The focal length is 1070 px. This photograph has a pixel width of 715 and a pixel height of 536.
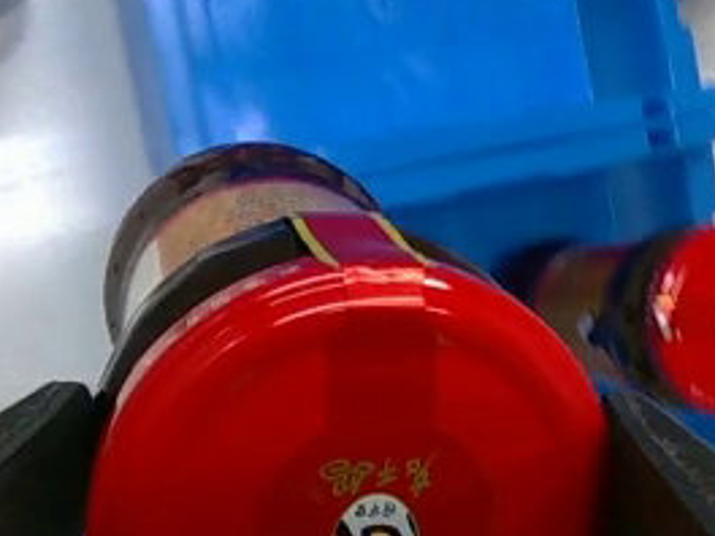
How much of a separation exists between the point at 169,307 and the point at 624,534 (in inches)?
2.49

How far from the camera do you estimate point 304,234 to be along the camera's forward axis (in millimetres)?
136

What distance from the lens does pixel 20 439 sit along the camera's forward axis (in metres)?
0.121

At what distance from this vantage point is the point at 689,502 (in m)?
0.102

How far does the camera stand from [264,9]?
0.440 meters

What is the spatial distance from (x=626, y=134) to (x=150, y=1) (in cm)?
16.7

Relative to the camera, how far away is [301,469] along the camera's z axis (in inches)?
4.71

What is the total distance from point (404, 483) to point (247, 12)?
344 millimetres

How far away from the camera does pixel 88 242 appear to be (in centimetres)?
41.7

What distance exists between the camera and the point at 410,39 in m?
0.462

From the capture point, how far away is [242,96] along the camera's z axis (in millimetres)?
437

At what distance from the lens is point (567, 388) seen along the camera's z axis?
0.413 ft

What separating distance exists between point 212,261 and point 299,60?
31.8 cm

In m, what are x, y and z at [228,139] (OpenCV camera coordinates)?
(-0.052, -0.052, 0.433)

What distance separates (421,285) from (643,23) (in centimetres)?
37.0

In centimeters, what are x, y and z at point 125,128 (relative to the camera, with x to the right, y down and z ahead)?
(-9.1, -5.5, 42.3)

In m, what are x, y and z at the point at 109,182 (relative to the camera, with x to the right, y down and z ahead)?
(-0.097, -0.033, 0.420)
